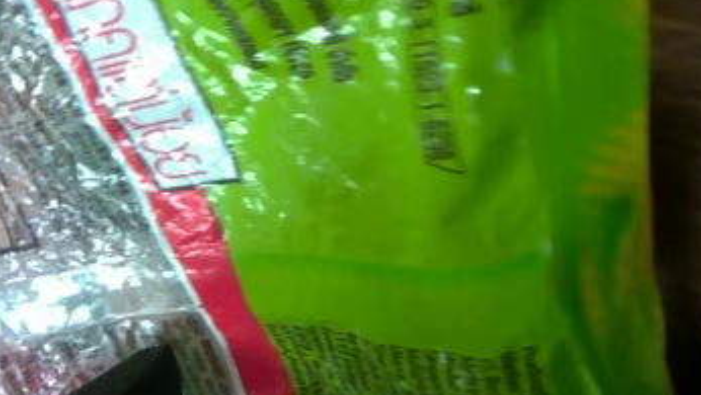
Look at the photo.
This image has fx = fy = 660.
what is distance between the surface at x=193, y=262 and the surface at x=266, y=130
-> 24 mm
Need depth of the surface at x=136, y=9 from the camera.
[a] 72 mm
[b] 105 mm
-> a
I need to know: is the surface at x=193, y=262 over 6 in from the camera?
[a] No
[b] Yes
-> a
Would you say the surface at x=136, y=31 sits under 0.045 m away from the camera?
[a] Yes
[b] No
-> b
